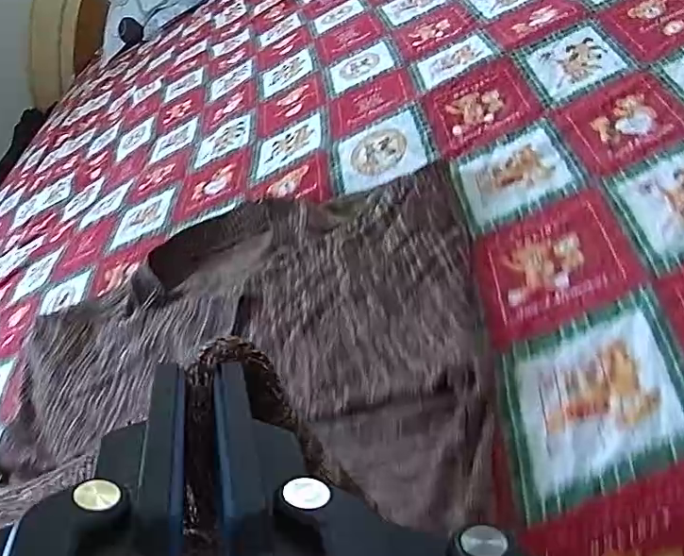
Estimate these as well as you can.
Need the farther of pixel (203, 261) and pixel (556, 283) from the camera. Answer in a sentence.
Answer: That's pixel (203, 261).
Pixel (55, 463): less than 9 inches from camera?
Answer: No.
Can you tell how far pixel (74, 433) is from the camera? Answer in a sentence.
Answer: The camera is 16.3 inches from pixel (74, 433).
Where along the depth axis is pixel (32, 204), counting from the camera? Answer in a sentence.
Answer: The camera is 37.1 inches from pixel (32, 204).
What is the Euclidean distance between pixel (32, 204) and pixel (203, 261)? Tell me briefly.
Answer: Just about 24.4 inches.
Tell me the distance from the viewpoint to pixel (425, 329). Answer in a sentence.
Answer: Its depth is about 12.8 inches.
